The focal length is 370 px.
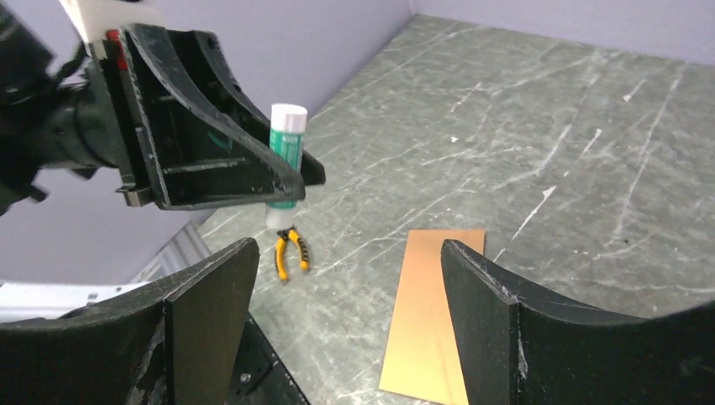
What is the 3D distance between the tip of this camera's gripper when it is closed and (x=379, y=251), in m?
0.407

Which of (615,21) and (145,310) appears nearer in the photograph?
(145,310)

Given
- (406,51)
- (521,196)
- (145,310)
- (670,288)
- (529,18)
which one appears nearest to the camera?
(145,310)

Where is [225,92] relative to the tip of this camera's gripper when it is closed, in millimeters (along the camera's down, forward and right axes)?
(-86, 76, -80)

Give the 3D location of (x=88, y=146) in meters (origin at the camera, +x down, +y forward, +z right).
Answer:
(-0.033, 0.223, -0.169)

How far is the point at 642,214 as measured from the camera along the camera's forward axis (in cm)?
43.6

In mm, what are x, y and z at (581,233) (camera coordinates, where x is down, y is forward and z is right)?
(40, 452, 270)

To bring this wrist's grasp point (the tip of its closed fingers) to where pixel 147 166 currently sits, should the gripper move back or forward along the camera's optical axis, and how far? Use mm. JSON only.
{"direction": "forward", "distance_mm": 53}

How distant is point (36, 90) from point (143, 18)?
8.0cm

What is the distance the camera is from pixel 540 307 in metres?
0.075

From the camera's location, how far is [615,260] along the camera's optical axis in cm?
42.1

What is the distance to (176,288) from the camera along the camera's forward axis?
92 millimetres

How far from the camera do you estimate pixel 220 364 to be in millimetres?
111

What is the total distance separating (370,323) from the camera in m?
0.496

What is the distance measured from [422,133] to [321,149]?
20.5 centimetres

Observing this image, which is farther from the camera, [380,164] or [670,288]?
[380,164]

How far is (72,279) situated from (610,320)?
33.10 inches

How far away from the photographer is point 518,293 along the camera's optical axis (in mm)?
86

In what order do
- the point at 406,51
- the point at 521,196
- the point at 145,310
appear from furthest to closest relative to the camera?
the point at 406,51
the point at 521,196
the point at 145,310

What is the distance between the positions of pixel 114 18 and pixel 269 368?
460 millimetres

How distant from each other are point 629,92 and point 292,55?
0.588 metres

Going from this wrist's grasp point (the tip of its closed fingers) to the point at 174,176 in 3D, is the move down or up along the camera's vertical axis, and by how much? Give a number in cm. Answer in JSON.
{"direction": "up", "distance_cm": 3.2}

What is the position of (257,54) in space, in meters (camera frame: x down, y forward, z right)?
(-0.278, 0.692, -0.202)

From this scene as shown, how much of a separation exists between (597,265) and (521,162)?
17.9 centimetres

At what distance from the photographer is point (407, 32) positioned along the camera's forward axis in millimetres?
838

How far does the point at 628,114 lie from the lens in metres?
0.513

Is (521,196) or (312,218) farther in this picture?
(312,218)
